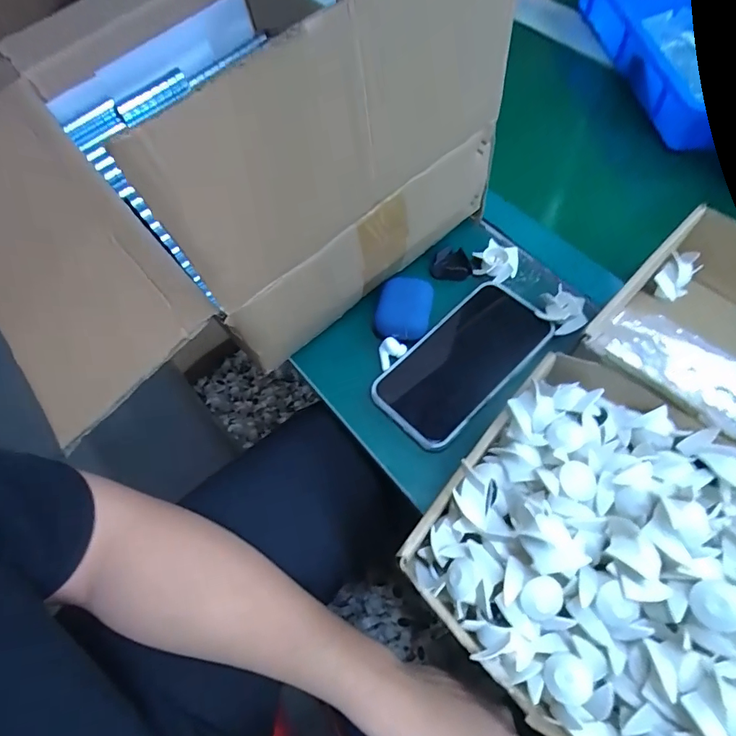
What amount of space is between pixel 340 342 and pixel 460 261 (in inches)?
6.08

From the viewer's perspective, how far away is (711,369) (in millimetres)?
408

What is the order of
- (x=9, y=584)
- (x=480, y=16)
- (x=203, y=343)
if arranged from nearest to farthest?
(x=9, y=584) < (x=480, y=16) < (x=203, y=343)

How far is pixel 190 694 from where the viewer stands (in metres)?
0.376

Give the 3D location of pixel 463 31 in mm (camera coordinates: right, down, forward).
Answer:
(60, -213, 291)

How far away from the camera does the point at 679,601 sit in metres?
0.250

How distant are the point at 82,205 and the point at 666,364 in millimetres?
520

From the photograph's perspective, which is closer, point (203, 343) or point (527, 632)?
point (527, 632)

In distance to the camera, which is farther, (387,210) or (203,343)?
(203,343)

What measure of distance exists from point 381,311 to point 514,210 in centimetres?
22.1

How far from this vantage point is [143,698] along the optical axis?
33.1 cm

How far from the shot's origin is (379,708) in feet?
1.007

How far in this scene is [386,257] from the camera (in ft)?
1.318

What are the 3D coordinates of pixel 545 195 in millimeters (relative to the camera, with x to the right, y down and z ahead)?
(210, -204, 544)

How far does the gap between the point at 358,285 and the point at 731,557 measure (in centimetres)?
31.5

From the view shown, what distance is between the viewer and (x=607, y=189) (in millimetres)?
588

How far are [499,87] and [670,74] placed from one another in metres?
0.356

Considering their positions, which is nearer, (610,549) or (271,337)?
(610,549)

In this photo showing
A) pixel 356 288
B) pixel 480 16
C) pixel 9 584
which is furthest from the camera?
pixel 356 288

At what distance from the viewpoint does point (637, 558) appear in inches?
9.95

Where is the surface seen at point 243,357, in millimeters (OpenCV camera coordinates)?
(-309, -26, 1142)

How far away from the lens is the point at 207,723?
0.382m

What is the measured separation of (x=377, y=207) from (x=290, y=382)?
2.603ft
